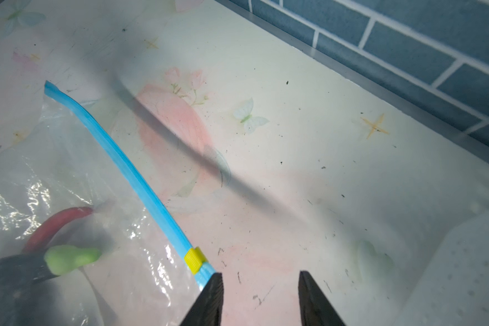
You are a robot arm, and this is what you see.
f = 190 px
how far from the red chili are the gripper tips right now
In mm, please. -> 272 millimeters
